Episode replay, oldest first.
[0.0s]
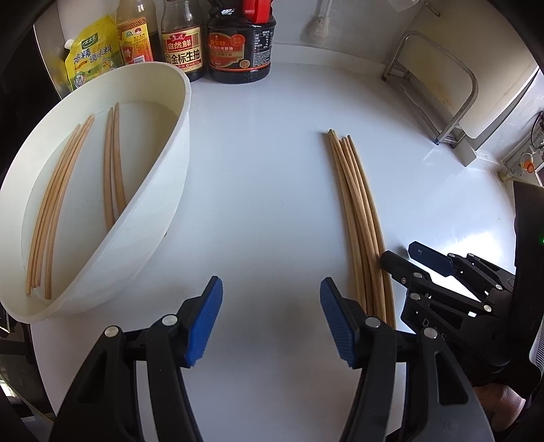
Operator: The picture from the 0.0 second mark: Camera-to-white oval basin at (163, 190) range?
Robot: 11.1 cm
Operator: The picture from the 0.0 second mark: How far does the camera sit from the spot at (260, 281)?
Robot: 15.9 cm
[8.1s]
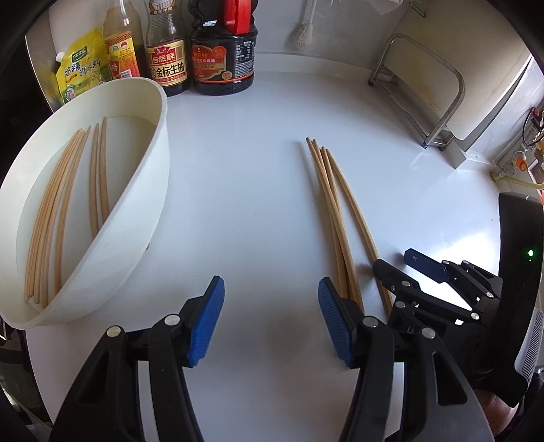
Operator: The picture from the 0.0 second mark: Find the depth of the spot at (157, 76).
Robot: 15.8 cm
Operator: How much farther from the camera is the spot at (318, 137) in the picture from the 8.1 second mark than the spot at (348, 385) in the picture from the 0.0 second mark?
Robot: 11.5 cm
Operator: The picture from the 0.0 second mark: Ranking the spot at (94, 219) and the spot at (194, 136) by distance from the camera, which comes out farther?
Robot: the spot at (194, 136)
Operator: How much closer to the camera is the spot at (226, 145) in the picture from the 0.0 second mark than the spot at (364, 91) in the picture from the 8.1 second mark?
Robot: 13.4 cm
